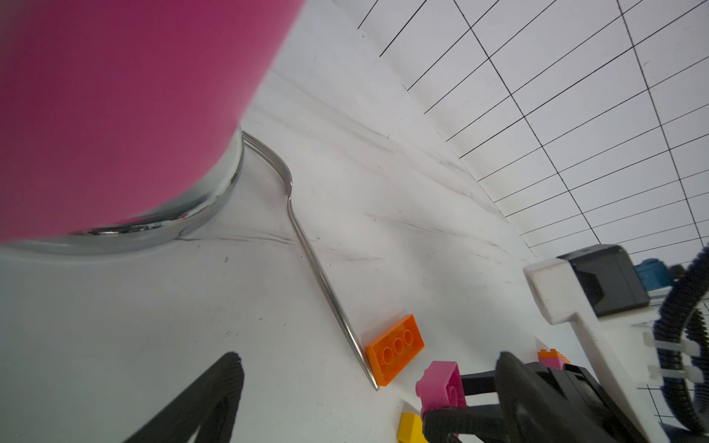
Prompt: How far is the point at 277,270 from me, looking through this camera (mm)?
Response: About 185 mm

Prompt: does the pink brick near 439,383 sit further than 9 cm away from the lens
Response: Yes

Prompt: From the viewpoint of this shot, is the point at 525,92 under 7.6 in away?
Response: No

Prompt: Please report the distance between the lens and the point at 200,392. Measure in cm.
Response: About 7.4 cm

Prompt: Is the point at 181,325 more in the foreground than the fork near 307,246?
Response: Yes

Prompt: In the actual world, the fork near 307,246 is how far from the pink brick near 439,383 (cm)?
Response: About 13.2 cm

